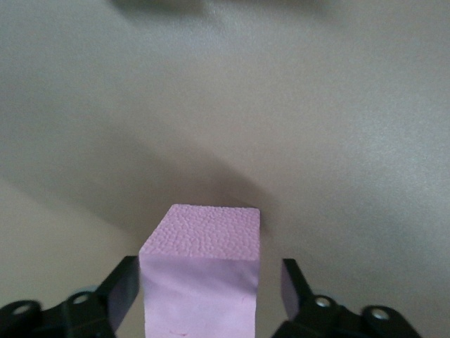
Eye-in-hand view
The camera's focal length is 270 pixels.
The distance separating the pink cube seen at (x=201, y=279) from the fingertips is 3.3cm.
